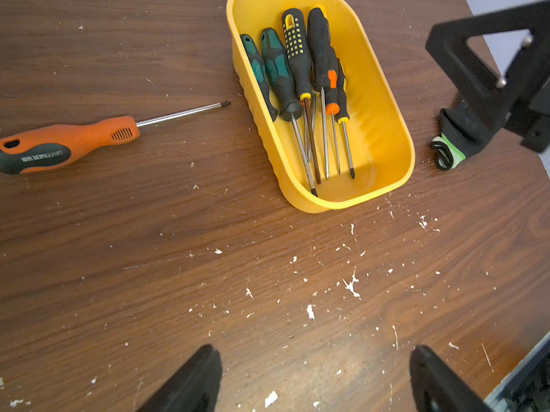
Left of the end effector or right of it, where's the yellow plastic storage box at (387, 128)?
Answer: right
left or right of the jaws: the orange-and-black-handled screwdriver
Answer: My answer: left.
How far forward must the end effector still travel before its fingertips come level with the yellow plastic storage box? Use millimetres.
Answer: 263 millimetres along the approach axis.
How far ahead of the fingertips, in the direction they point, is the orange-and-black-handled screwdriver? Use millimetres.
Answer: Approx. 144 millimetres.
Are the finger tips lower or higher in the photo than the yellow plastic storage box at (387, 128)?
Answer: The finger tips are lower in the photo.
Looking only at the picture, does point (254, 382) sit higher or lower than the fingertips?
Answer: Point (254, 382) is lower in the picture.
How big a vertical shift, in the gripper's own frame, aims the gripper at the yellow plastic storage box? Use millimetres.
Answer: Jog 27 millimetres up.
